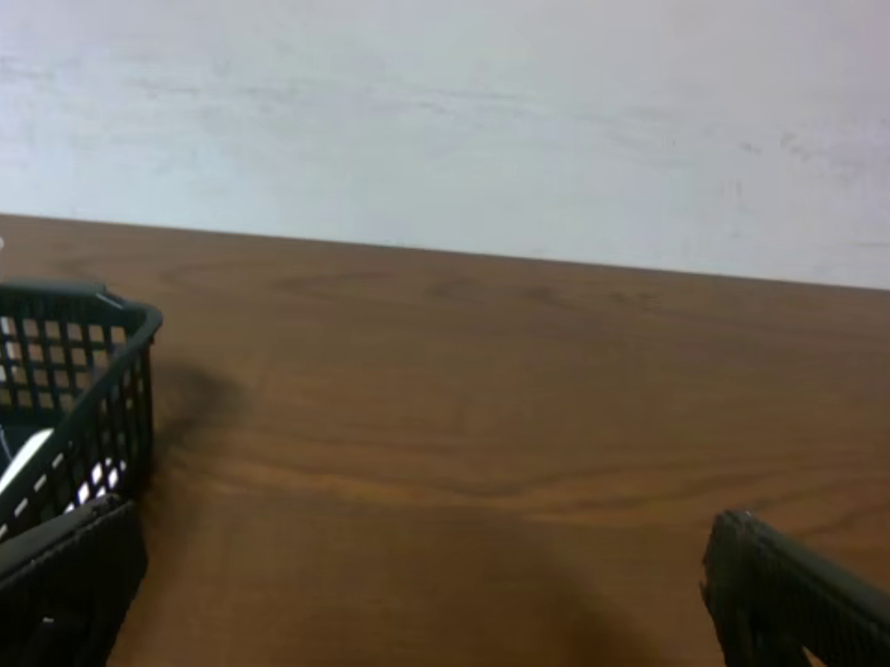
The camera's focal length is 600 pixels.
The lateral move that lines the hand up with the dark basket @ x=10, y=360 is 22.6 cm to the left.
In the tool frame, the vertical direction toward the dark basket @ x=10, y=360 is down.
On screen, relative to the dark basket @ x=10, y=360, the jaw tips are lower.
